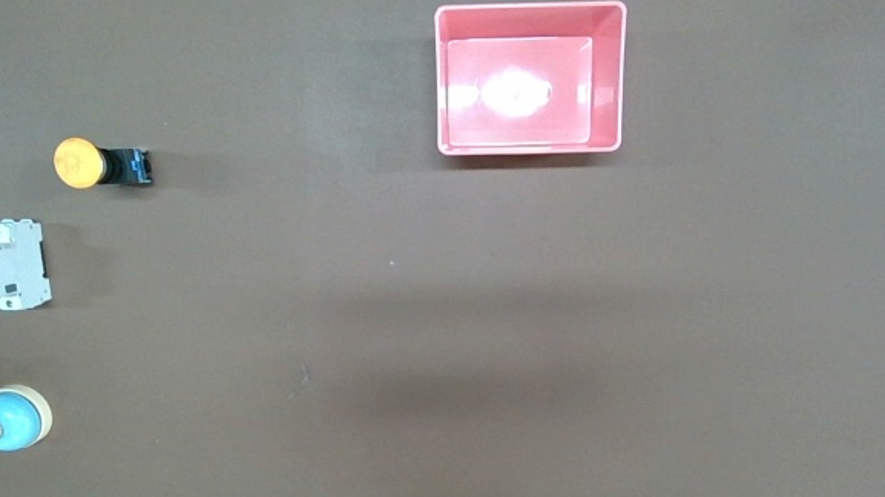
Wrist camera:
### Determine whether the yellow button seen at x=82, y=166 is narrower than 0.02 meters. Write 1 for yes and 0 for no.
0

